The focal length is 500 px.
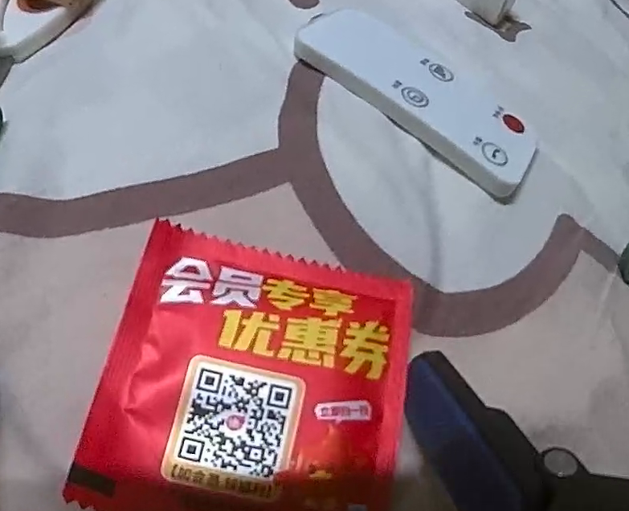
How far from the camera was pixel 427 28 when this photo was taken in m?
0.176

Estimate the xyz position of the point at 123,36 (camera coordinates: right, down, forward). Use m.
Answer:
(-0.060, -0.072, 0.141)

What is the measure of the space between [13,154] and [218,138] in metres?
0.057

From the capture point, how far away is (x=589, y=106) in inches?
7.01

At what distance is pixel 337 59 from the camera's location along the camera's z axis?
5.67 inches

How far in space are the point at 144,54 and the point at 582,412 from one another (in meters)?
0.166

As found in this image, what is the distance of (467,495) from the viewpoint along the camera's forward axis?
83 millimetres

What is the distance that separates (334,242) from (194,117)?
5.2cm

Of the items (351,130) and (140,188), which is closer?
(140,188)

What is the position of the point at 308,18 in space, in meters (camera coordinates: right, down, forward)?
(0.001, -0.084, 0.164)

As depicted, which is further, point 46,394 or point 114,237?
point 114,237

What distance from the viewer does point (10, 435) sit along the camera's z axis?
0.083 metres

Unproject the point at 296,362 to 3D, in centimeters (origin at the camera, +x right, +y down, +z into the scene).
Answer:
(-0.3, 2.2, 10.1)

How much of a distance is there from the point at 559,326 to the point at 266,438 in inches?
3.34

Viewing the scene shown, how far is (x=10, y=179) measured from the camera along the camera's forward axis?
4.31 inches

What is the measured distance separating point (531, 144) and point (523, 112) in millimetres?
23

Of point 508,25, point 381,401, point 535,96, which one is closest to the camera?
point 381,401

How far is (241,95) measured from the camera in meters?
0.138

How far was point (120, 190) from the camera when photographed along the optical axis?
0.379 ft

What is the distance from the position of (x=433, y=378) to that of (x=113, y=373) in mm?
66

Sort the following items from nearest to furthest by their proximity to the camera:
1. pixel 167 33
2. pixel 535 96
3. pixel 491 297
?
pixel 491 297 < pixel 167 33 < pixel 535 96

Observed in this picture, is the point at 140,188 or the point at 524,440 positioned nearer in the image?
the point at 524,440

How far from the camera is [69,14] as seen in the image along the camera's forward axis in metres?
0.139
